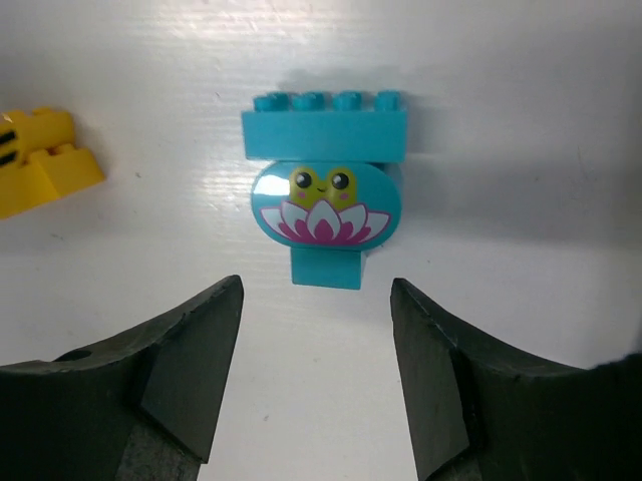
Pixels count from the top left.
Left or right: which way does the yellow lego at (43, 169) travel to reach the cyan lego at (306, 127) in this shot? right
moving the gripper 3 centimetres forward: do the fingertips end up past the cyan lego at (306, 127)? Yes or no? no
